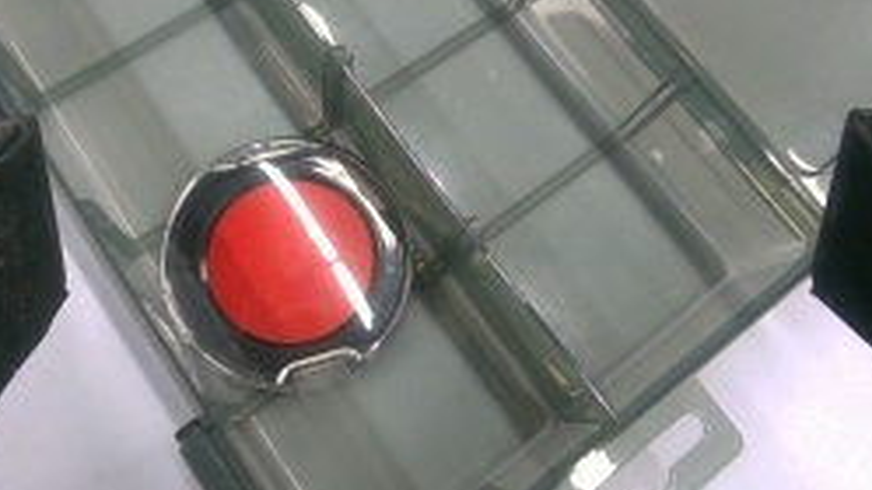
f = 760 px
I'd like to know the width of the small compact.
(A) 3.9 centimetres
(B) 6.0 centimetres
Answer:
B
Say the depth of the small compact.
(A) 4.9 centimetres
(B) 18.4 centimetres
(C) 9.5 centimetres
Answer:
B
